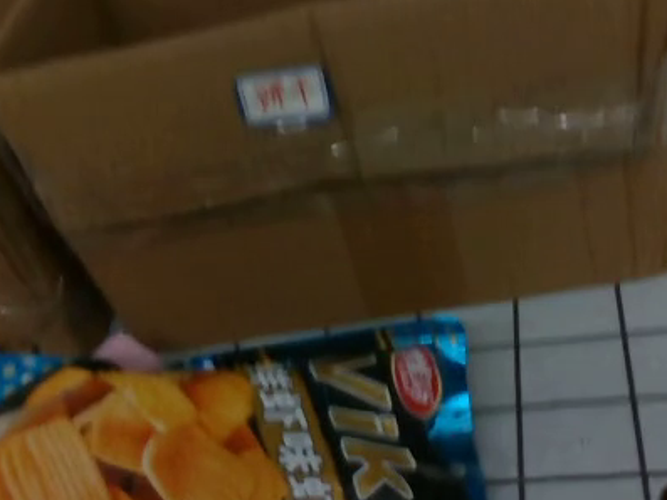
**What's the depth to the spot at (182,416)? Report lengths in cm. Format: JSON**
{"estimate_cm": 40.4}

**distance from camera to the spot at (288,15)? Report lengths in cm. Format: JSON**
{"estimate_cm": 39.3}

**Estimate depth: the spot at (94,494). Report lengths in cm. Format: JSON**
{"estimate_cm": 38.2}

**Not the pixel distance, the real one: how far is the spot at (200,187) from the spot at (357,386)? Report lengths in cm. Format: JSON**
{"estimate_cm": 11.3}

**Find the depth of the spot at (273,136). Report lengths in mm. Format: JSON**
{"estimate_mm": 433}

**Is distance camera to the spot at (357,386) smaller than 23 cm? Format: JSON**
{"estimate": false}

